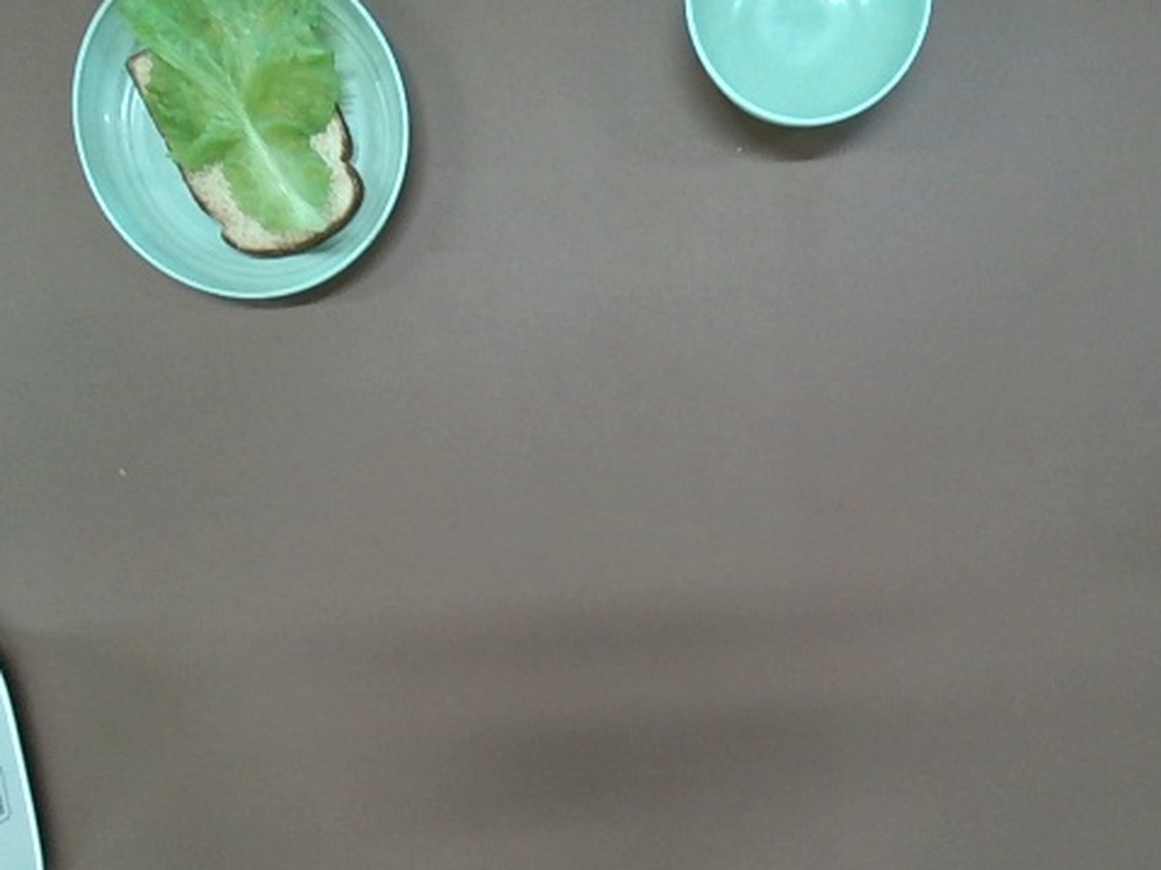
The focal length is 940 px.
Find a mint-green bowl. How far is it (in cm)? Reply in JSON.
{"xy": [801, 47], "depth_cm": 55.1}
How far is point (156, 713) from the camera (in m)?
0.644
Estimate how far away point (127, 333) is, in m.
0.597
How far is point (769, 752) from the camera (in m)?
0.643
